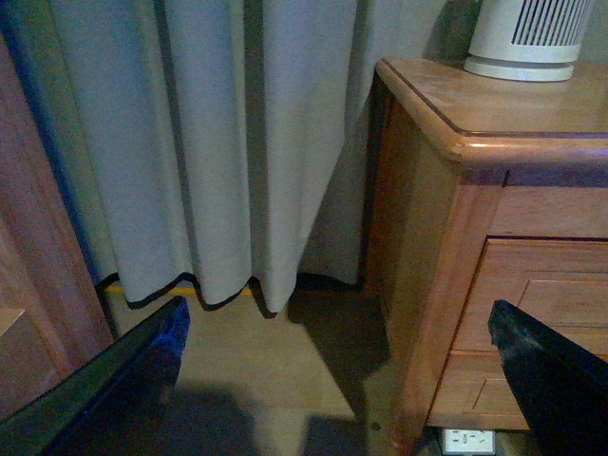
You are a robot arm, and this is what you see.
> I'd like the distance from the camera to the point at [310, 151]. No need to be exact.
26 in.
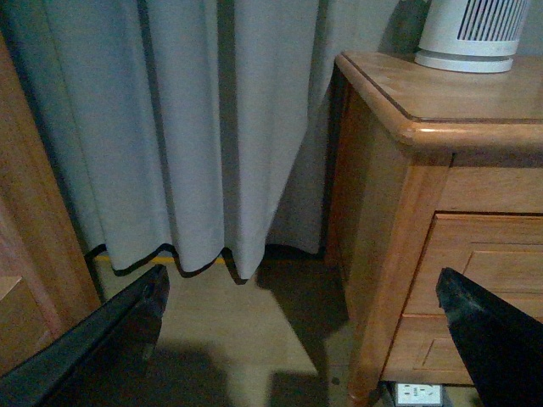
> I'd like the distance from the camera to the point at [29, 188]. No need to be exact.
16 in.
